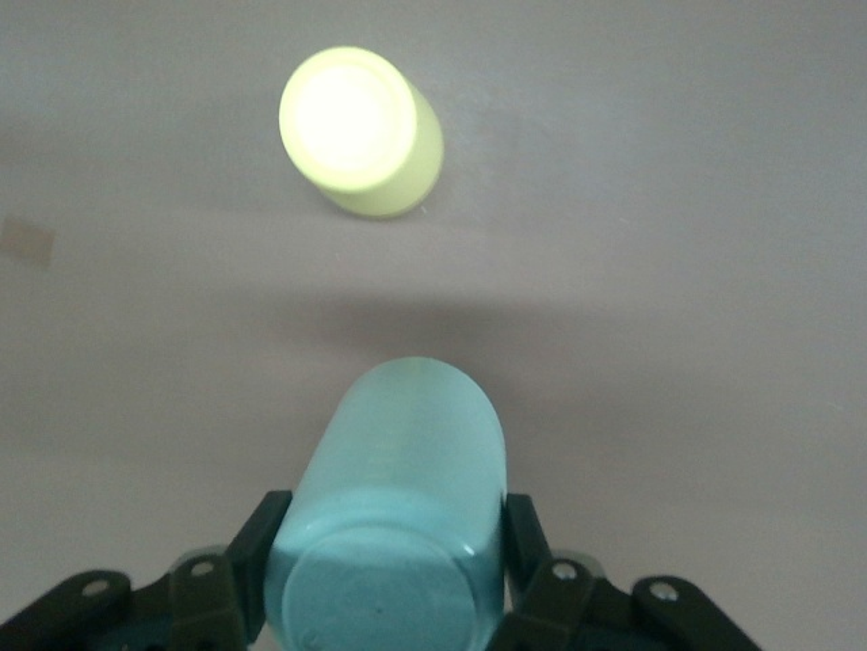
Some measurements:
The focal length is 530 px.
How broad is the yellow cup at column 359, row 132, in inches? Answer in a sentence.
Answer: A gripper closing on the yellow cup at column 359, row 132 needs an opening of about 2.2 inches.
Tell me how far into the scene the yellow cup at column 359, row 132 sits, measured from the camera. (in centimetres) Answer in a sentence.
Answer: Seen from the camera, the yellow cup at column 359, row 132 lies at a depth of 20.9 centimetres.
